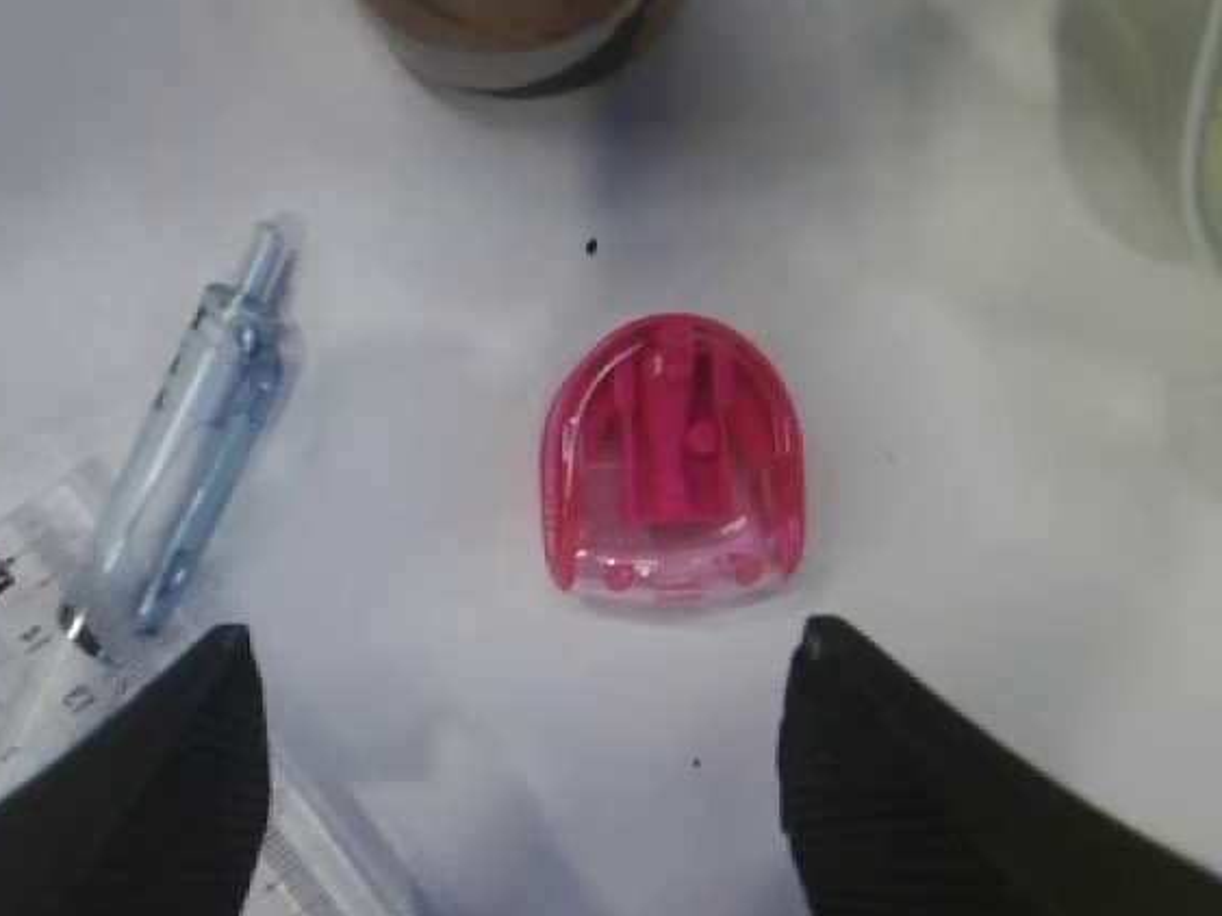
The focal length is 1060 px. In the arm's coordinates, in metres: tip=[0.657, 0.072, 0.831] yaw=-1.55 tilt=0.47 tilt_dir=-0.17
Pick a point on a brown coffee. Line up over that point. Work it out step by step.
Brown coffee: pixel (511, 22)
Where the gripper would land: (491, 602)
Gap right in the picture ≈ 0.002 m
Gap up in the picture ≈ 0.079 m
Picture right, in the arm's axes = (cos(yaw), sin(yaw)) = (cos(-1.55), sin(-1.55)) = (0.021, -1.000)
Picture up, in the arm's axes = (-sin(yaw), cos(yaw)) = (1.000, 0.021)
Move = gap right * picture right + gap up * picture up = 0.002 * (0.021, -1.000) + 0.079 * (1.000, 0.021) = (0.079, 0.000) m
Goal = tip + move = (0.657, 0.072) + (0.079, 0.000) = (0.736, 0.072) m
Length of the move = sqrt(0.079^2 + 0.000^2) = 0.079 m
Already lined up (within 0.02 m)? 0.079 >= 0.02, so no
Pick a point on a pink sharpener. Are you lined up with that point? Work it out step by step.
Pink sharpener: pixel (673, 491)
Where the gripper would land: (491, 602)
Gap right in the picture ≈ 0.025 m
Gap up in the picture ≈ 0.017 m
Picture right, in the arm's axes = (cos(yaw), sin(yaw)) = (cos(-1.55), sin(-1.55)) = (0.021, -1.000)
Picture up, in the arm's axes = (-sin(yaw), cos(yaw)) = (1.000, 0.021)
Move = gap right * picture right + gap up * picture up = 0.025 * (0.021, -1.000) + 0.017 * (1.000, 0.021) = (0.018, -0.025) m
Goal = tip + move = (0.657, 0.072) + (0.018, -0.025) = (0.675, 0.047) m
Length of the move = sqrt(0.018^2 + (-0.025)^2) = 0.031 m
Lined up (within 0.02 m)? 0.031 >= 0.02, so no
